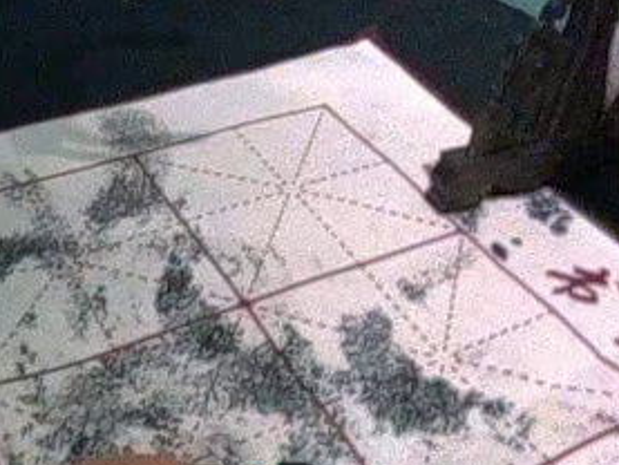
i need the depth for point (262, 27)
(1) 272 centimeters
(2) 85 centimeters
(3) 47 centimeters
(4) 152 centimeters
3
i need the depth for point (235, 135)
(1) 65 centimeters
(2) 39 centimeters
2
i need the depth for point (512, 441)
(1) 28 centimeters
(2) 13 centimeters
1
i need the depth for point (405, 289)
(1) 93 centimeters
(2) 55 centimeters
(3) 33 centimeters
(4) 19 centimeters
3
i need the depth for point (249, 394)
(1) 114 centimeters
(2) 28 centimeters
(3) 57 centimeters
2
